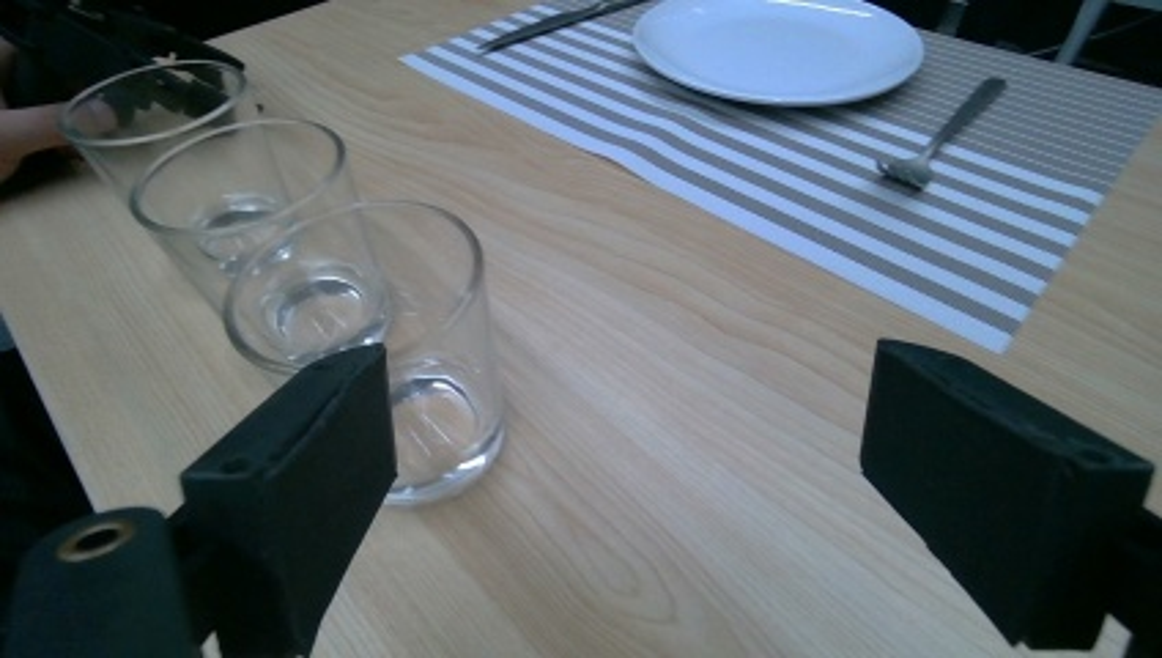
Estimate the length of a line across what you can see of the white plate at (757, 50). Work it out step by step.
Physical size ≈ 19.1 cm
Edge pixels: (639, 53), (922, 53)
Size in the image = 922 − 639 = 283 px
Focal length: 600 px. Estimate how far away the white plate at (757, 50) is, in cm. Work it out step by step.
Depth = focal length × physical size / size in the image = 600 × 19.1 / 283 = 40.5 cm
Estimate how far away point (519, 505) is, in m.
0.21
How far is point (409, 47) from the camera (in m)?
0.48
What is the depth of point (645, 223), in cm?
31.8
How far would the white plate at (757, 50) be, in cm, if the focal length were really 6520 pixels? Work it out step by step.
Depth = focal length × physical size / size in the image = 6520 × 19.1 / 283 = 440.0 cm
